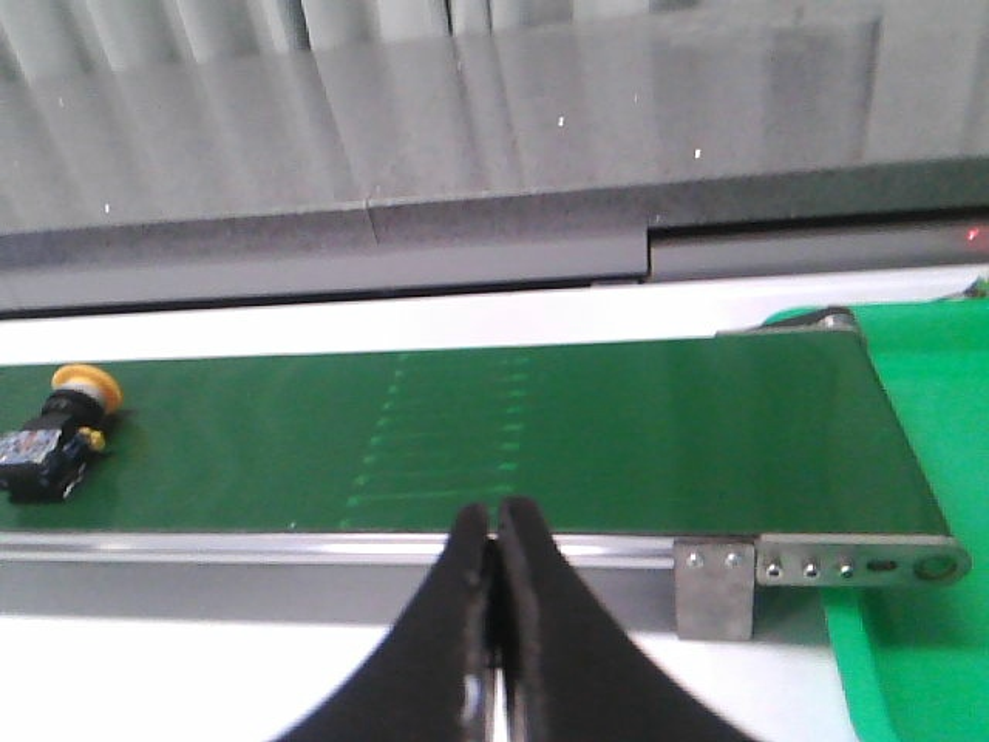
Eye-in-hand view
Prompt: If the round yellow-orange cap at (x=70, y=374) were moved farther out on its current side of the gripper, which way would it go in the image, right or left?
Response: Left.

Prompt: If you read the image row by row starting at the top edge, which of the metal bracket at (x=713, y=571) or the round yellow-orange cap at (x=70, y=374) comes up first?
Response: The round yellow-orange cap.

Prompt: If a cursor that belongs on the round yellow-orange cap at (x=70, y=374) sat on the metal bracket instead, which way would it be off, right or left?
Response: Right.

Prompt: Turned upside down by a half turn, would the image show the metal bracket in its right half?
Response: No.

Prompt: Which of the metal bracket or the round yellow-orange cap at (x=70, y=374) survives longer if the picture is cropped upward from its bottom?
Response: The round yellow-orange cap.

